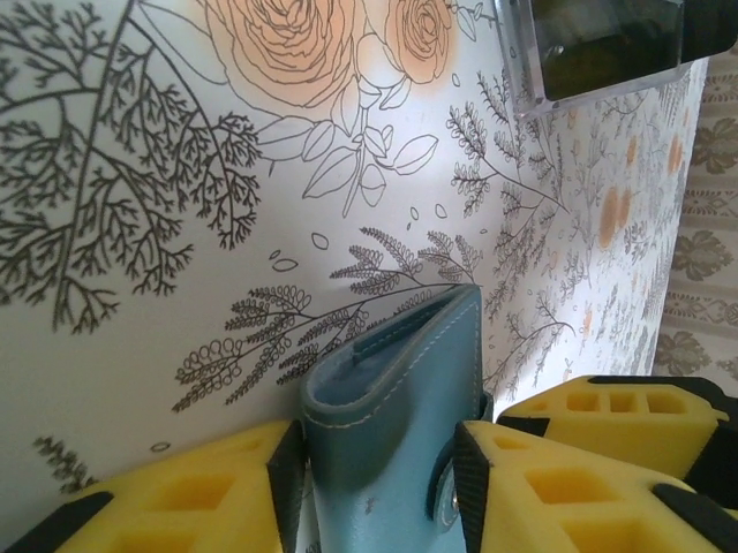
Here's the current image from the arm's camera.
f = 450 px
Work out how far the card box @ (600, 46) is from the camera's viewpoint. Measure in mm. 137 mm
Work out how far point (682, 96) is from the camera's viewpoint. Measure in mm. 414 mm
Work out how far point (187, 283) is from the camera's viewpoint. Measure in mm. 76 mm
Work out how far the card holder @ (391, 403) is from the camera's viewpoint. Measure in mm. 91 mm
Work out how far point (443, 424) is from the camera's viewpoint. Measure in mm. 118 mm
